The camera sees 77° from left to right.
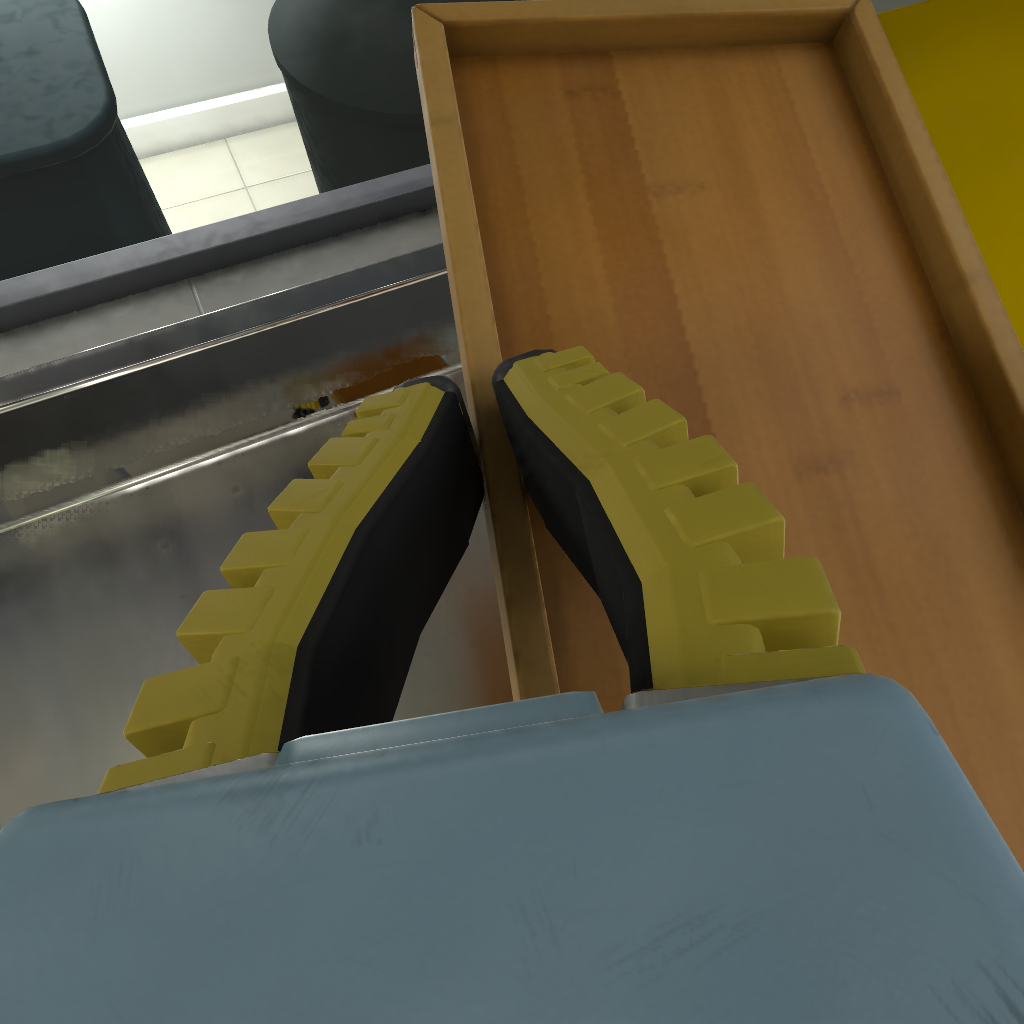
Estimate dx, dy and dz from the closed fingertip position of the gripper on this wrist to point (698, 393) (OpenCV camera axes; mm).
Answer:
(50, -12, 19)

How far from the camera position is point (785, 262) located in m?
0.172

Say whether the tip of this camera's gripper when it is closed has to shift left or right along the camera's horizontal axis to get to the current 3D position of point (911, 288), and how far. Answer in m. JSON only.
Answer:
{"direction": "right", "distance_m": 0.112}

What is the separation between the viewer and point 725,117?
18.6cm

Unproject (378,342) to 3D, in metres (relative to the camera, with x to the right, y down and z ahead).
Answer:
(-0.086, -0.109, 0.416)

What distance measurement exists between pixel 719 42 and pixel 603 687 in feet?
0.627

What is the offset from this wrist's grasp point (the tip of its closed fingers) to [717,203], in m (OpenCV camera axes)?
(0.061, -0.067, 0.037)

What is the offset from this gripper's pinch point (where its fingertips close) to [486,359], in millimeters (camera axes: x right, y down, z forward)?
(-1, -17, 6)

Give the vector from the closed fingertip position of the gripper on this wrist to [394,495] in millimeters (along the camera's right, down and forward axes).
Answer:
(-15, 14, -33)

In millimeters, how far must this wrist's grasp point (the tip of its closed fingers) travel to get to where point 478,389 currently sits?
11

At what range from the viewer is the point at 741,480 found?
152mm

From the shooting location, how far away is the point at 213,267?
68.9 centimetres

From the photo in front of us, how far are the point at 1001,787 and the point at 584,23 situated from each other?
0.217 metres

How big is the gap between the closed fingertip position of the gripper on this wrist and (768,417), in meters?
0.070

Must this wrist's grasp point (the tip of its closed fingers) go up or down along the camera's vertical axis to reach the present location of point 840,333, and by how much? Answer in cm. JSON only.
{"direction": "up", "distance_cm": 2.9}

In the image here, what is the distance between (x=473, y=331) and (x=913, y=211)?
0.423 feet

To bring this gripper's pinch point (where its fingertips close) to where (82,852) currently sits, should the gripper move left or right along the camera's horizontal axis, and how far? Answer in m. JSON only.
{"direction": "left", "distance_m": 0.031}

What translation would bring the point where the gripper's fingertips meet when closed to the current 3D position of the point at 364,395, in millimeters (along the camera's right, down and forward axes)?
(-100, -65, 319)

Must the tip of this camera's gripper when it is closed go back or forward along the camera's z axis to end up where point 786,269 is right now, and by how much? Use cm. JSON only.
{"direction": "forward", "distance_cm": 3.2}

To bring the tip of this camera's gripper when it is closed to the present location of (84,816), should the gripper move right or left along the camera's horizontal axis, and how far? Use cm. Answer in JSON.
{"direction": "left", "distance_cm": 3.2}
